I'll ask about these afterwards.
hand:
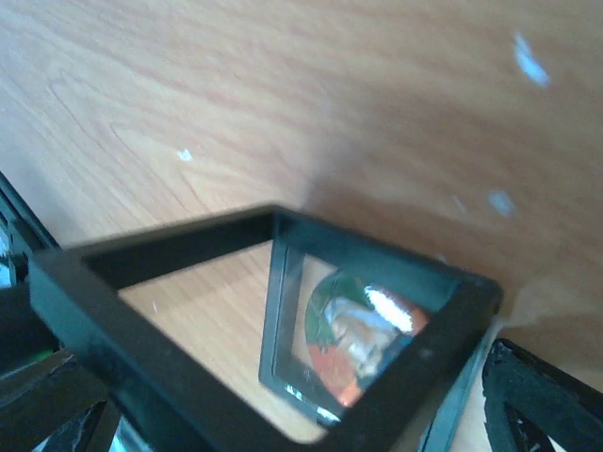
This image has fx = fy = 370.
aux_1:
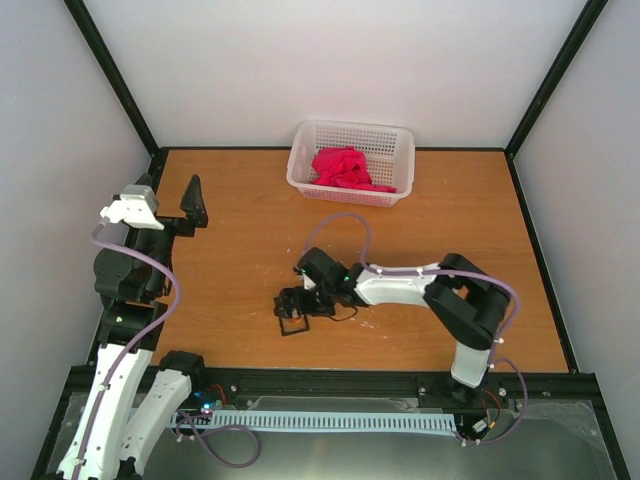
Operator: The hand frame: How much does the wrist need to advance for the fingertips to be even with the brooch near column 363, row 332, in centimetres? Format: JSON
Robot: {"value_cm": 1.8}
